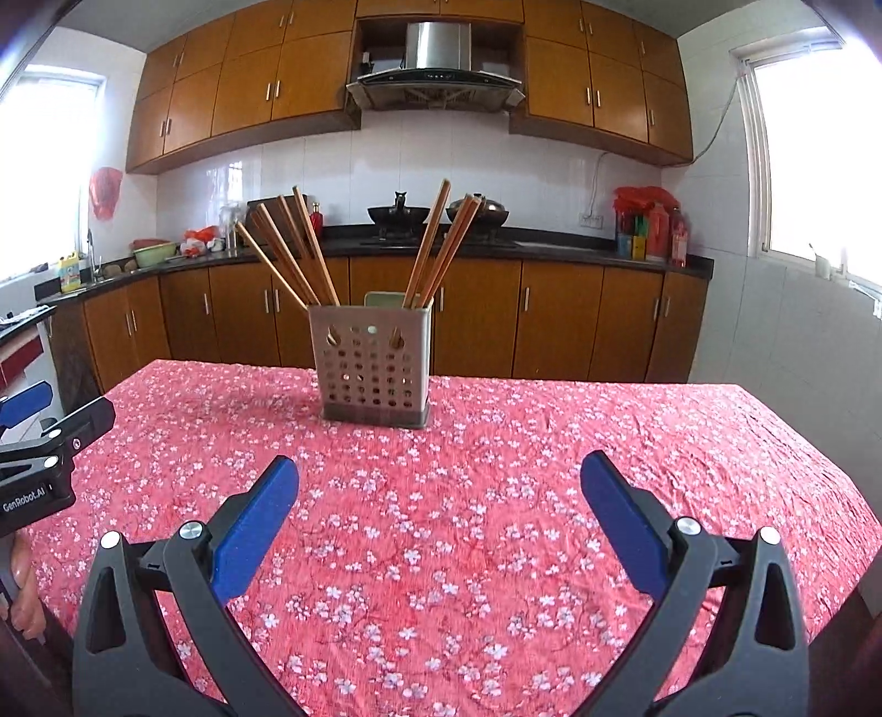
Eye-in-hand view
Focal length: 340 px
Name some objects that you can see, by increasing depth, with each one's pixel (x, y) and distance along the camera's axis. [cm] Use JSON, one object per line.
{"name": "metal utensil holder", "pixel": [372, 359], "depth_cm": 36.7}
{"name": "range hood", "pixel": [436, 72], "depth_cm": 119.9}
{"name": "wooden cabinet", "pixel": [186, 296], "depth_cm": 142.8}
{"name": "wooden cabinet", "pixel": [242, 297], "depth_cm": 145.0}
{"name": "wooden cabinet", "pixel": [683, 297], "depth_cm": 151.6}
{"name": "wooden cabinet", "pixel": [630, 302], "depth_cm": 152.8}
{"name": "wooden cabinet", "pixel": [559, 304], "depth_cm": 153.0}
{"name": "wooden cabinet", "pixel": [475, 319], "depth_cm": 154.9}

